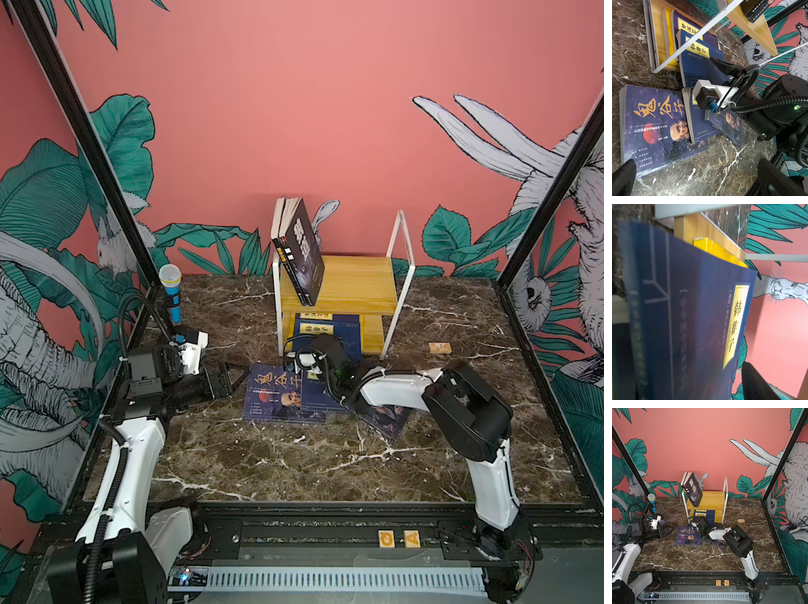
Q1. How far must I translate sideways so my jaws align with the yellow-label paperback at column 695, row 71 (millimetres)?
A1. right by 2 millimeters

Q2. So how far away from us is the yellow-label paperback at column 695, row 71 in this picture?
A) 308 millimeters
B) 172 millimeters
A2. A

